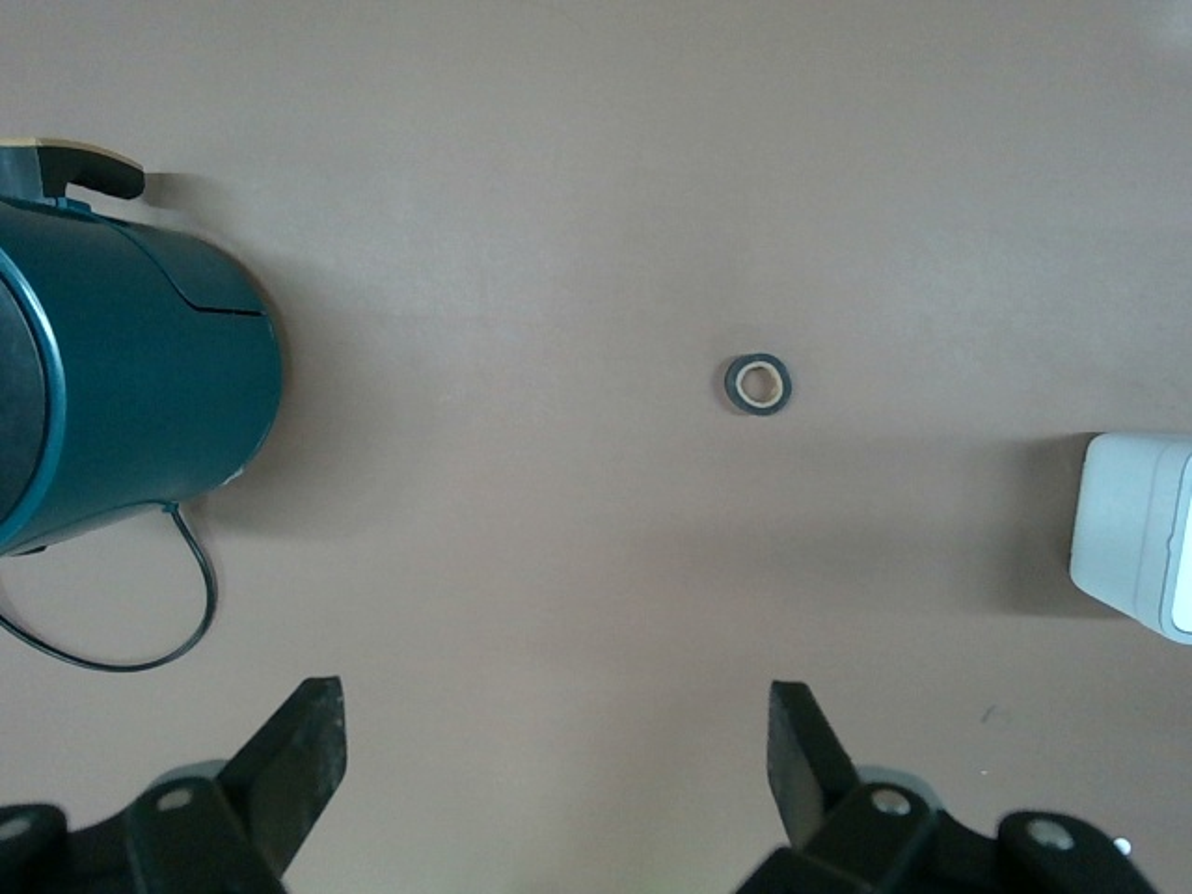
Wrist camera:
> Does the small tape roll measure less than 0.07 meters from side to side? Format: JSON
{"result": true}
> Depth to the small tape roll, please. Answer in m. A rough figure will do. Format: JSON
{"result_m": 0.61}
